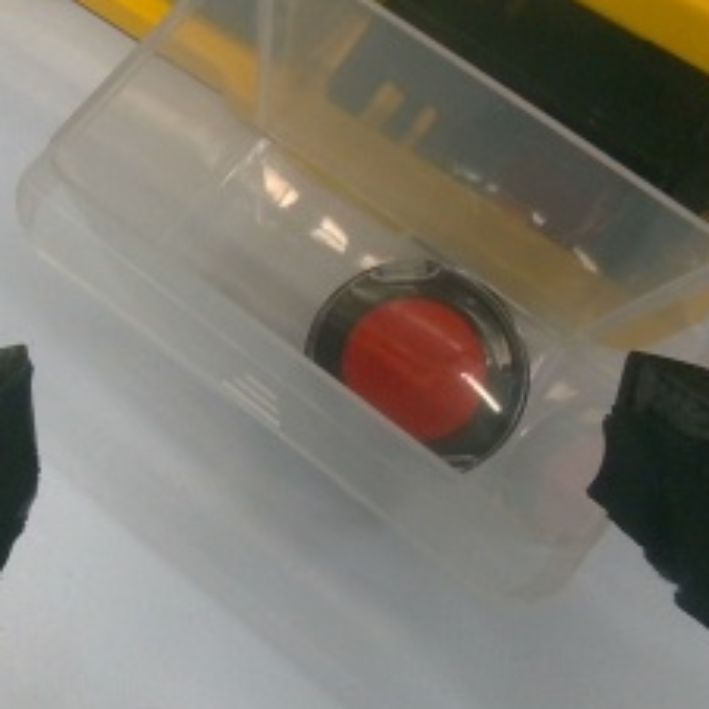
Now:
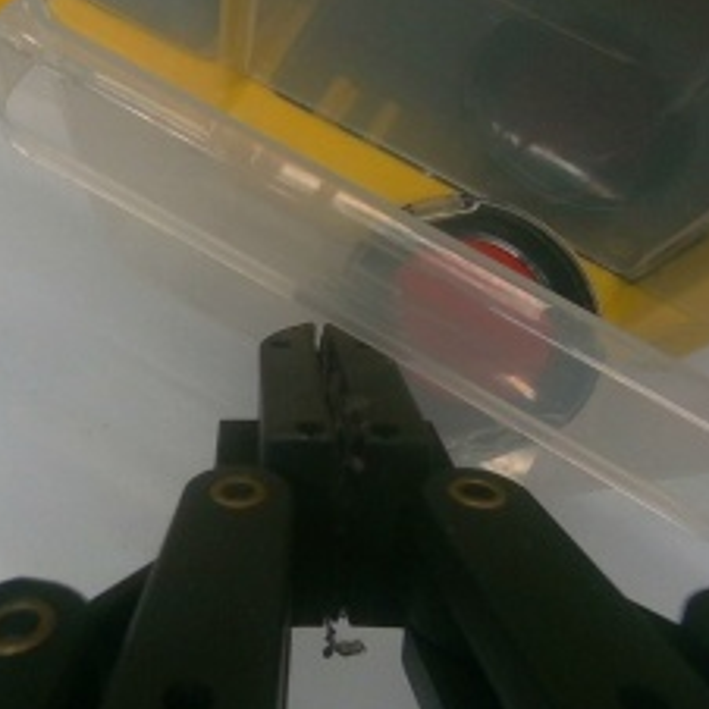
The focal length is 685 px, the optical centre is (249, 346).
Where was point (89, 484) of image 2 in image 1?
[154, 407]
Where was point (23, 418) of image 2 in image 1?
[106, 351]
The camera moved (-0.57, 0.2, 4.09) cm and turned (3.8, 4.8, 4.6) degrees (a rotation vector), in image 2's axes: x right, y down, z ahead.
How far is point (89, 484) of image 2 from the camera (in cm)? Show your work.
Match in image 1: (154, 407)
Lens distortion: small
Without the rotation = (154, 407) rotated by (-3.8, -4.8, -4.6) degrees = (101, 464)
Parallax in y = 464 − 484 = -20 px
Pixels from centre = 464 − 346 = 118 px
Depth = (focal length × move down − pixels from centre × move ahead) / parallax = (685 × 0.2 − 118 × 4.09) / (-20) = (137 − 482.62) / (-20) = -345.62 / (-20) = 17.3 cm
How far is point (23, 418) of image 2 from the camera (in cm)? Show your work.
Match in image 1: (106, 351)
Lens distortion: small
Without the rotation = (106, 351) rotated by (-3.8, -4.8, -4.6) degrees = (47, 411)
Parallax in x = 47 − 23 = 24 px
Pixels from centre = 47 − 249 = -202 px
Depth = (focal length × move right − pixels from centre × move ahead) / parallax = (685 × (-0.57) − (-202) × 4.09) / 24 = (-390.45 − (-826.18)) / 24 = 435.73 / 24 = 18.2 cm
